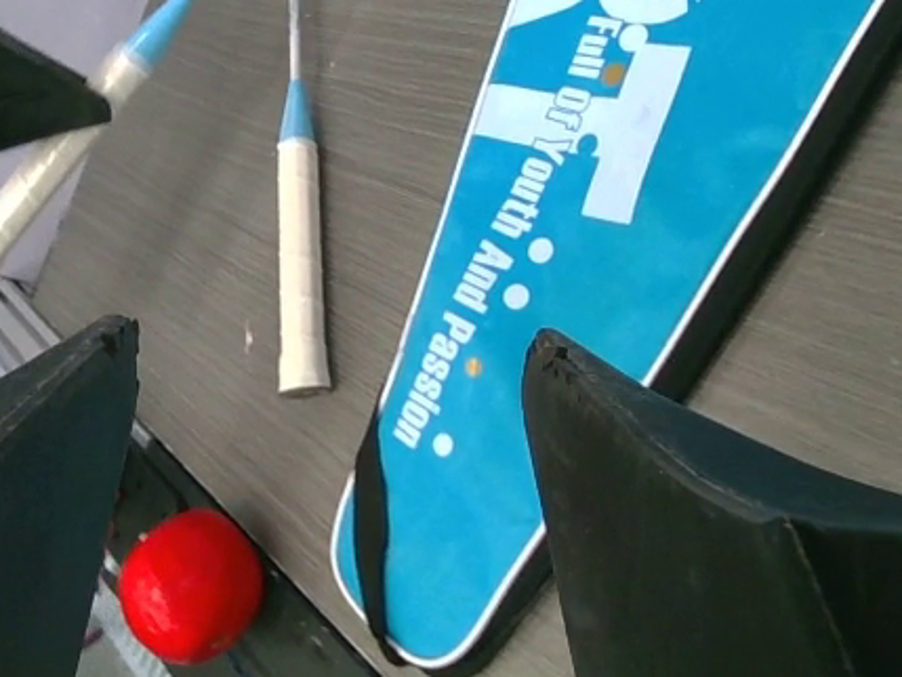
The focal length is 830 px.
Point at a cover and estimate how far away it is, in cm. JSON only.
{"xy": [675, 97], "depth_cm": 35.1}
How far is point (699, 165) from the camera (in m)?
0.335
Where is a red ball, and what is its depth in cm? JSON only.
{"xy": [188, 583], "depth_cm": 42.8}
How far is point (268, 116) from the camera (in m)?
0.580
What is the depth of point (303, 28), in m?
0.575
